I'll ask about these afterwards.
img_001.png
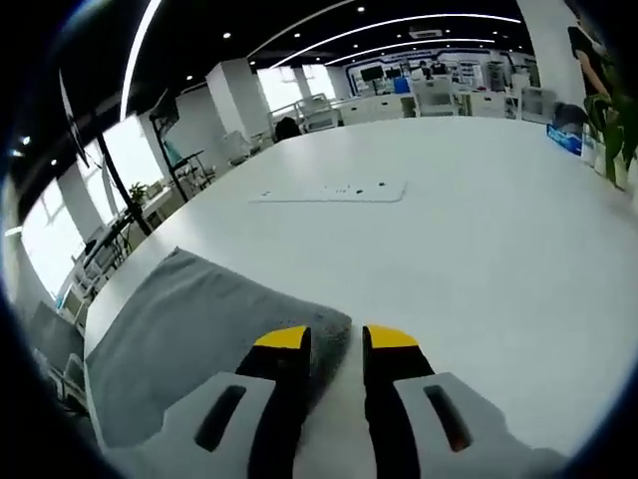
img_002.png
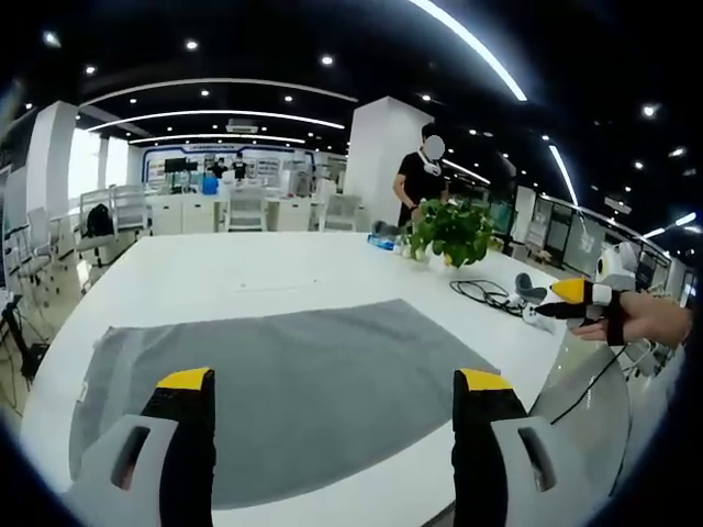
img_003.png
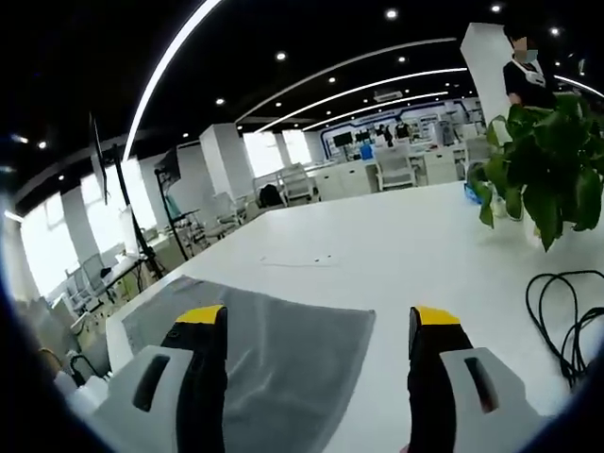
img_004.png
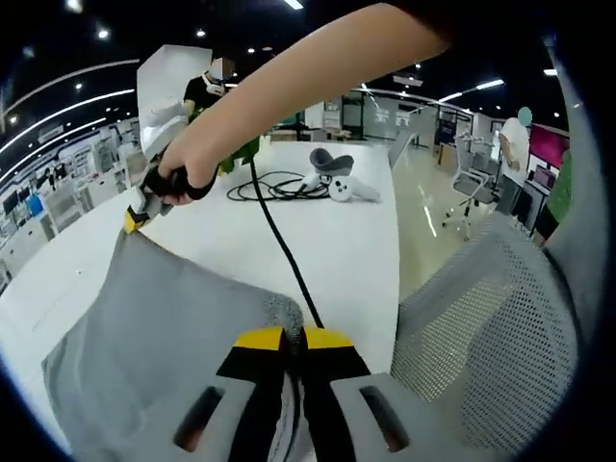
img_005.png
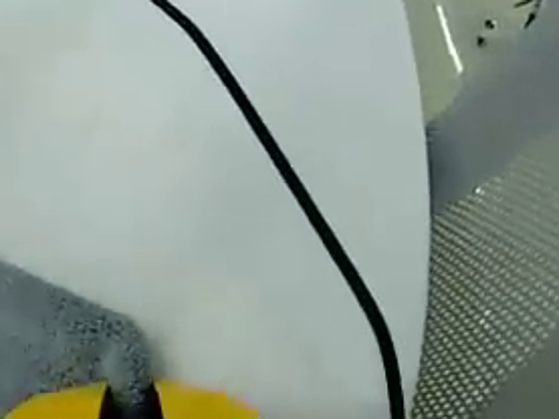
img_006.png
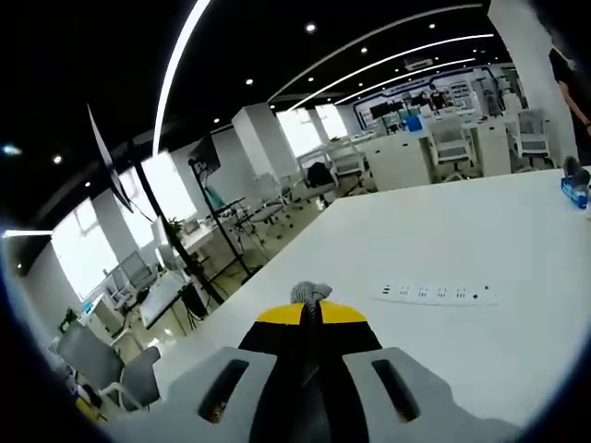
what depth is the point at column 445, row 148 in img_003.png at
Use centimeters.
197.7 centimeters

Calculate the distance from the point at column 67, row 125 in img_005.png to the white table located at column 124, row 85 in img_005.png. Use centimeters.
4.1 centimeters

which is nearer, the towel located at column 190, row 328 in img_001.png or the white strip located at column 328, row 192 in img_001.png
The towel

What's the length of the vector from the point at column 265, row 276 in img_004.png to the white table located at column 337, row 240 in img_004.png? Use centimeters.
15.2 centimeters

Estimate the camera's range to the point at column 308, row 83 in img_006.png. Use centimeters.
421.4 centimeters

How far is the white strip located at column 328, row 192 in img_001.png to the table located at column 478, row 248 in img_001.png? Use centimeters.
22.8 centimeters

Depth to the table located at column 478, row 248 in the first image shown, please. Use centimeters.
15.0 centimeters

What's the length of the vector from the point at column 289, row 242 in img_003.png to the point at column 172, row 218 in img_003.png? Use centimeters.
172.0 centimeters

